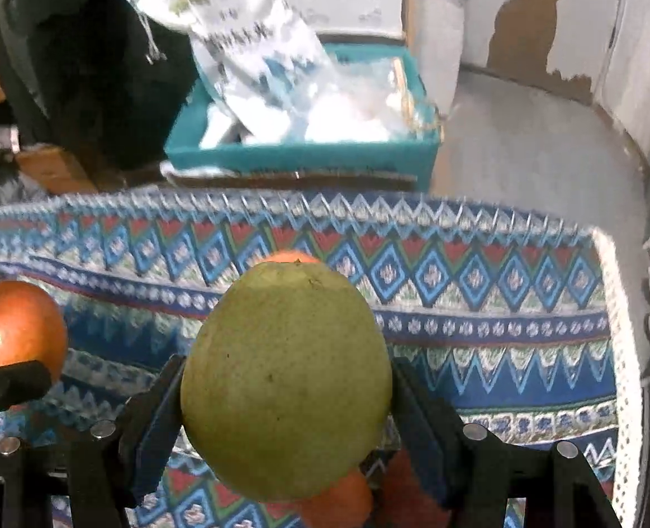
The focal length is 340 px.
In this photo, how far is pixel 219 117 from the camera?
18.89 inches

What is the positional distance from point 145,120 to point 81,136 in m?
0.136

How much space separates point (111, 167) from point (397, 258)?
2.960 feet

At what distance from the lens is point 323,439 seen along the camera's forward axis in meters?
0.078

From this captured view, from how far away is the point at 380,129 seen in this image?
41.0 centimetres

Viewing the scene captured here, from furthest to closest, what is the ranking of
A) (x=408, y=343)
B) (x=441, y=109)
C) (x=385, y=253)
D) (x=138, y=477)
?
(x=441, y=109) → (x=385, y=253) → (x=408, y=343) → (x=138, y=477)

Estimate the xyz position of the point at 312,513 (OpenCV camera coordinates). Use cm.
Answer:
(-0.3, 14.1, 15.9)

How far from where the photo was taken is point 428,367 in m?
0.238

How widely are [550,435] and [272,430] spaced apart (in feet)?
0.745

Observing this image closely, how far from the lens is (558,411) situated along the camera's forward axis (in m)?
0.198

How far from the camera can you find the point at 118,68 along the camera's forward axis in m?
0.468

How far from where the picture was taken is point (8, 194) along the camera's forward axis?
688 mm

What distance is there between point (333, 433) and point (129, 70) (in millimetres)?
660

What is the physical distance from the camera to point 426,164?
0.406 m

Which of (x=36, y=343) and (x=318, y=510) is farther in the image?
(x=318, y=510)

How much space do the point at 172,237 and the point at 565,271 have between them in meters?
0.355

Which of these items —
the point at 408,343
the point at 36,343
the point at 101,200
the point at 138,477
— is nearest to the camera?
the point at 138,477

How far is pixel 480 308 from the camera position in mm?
255

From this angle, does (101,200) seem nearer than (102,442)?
No

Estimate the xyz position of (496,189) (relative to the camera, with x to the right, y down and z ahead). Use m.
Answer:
(0.465, -0.201, 0.838)

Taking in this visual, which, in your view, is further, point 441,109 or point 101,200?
point 441,109

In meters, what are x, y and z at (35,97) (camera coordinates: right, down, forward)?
(-0.555, -0.341, 0.438)

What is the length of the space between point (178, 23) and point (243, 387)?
460mm
